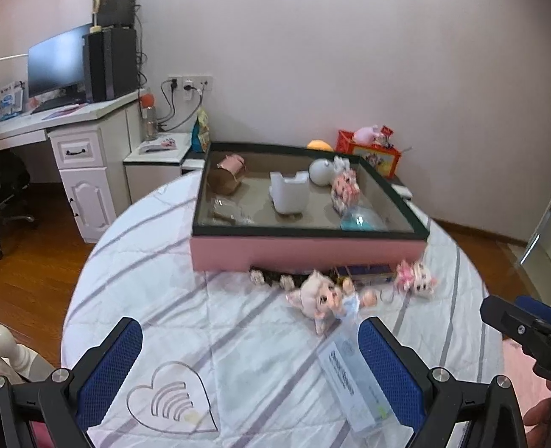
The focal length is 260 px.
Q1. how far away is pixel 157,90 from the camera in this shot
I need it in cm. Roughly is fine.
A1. 122 cm

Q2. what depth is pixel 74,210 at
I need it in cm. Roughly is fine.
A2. 104 cm

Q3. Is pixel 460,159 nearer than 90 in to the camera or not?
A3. yes

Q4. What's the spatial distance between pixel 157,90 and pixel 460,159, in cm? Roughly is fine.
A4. 203 cm

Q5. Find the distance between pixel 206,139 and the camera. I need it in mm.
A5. 1301 mm

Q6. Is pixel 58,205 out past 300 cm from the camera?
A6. no

